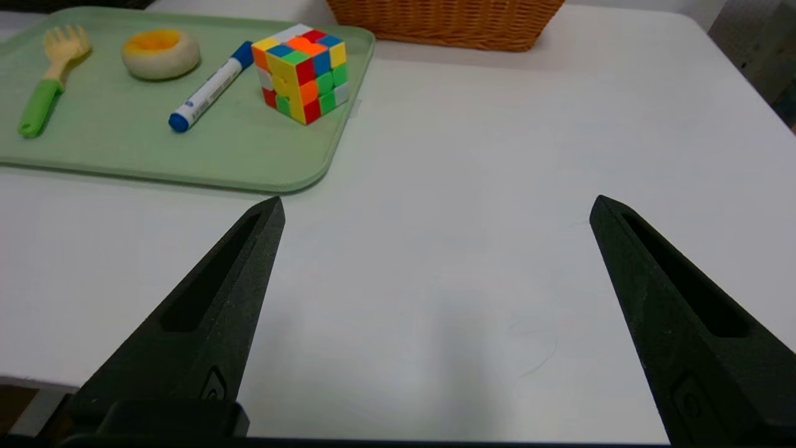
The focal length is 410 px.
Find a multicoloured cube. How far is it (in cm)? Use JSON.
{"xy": [300, 56], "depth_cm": 31.2}
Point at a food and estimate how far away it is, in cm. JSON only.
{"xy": [158, 50], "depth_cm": 37.4}
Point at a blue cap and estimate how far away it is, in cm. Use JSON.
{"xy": [241, 55], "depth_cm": 39.9}
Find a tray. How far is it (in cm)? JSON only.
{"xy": [247, 150], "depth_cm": 32.4}
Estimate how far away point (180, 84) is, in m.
0.39
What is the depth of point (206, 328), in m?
0.07
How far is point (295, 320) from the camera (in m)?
0.23
